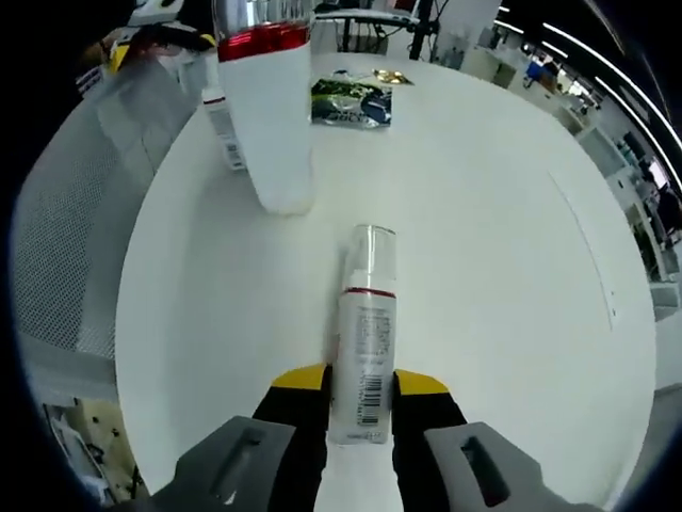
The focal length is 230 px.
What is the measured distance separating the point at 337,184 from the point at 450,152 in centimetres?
14.3

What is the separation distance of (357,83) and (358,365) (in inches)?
15.13

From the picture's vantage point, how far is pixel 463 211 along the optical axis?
0.594 feet

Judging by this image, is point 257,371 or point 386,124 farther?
point 386,124

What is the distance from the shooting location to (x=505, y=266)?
16.4cm

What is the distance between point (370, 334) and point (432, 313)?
0.063 m

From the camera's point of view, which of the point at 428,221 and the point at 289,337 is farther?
the point at 428,221

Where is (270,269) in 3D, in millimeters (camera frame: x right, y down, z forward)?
(-57, 2, 145)

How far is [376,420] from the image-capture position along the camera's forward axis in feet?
0.284

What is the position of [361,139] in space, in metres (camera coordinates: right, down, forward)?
(0.008, -0.133, 0.209)

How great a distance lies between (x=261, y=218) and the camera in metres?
0.161

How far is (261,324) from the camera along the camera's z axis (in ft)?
0.428

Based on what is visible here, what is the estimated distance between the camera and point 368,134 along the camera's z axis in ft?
0.699

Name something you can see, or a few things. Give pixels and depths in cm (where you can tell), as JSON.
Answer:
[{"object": "mesh chair", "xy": [76, 213]}, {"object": "white table", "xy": [501, 225], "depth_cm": 18.1}, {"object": "small white bottle", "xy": [225, 128], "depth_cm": 12.4}, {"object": "clear bottle", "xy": [363, 320]}]

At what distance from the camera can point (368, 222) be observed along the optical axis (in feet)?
0.546

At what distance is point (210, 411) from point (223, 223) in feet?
0.462

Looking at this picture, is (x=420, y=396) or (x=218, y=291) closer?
(x=420, y=396)

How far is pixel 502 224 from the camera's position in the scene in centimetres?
18.2
